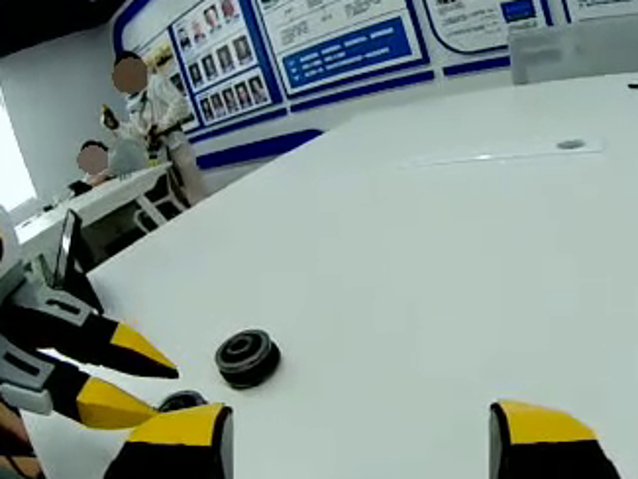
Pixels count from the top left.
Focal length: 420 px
<question>is the spot at pixel (438,161) nearer to camera compared to the spot at pixel (462,44)</question>
<answer>yep</answer>
<question>Along the viewing direction, how far away is the spot at pixel (189,38)?</question>
<answer>318.5 centimetres</answer>
<question>please estimate depth for the spot at pixel (497,399)</question>
<answer>18.2 centimetres</answer>
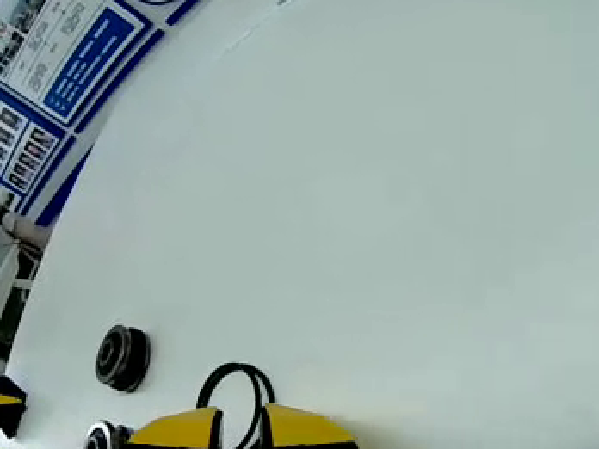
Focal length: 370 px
<question>is the spot at pixel (229,248) nearer to camera compared to the spot at pixel (276,375)</question>
<answer>nope</answer>
<question>Along the viewing direction, how far away is the spot at pixel (50,401)?</question>
<answer>26.7 centimetres</answer>
<question>please estimate depth for the spot at pixel (169,176)</question>
<answer>33.4 centimetres</answer>
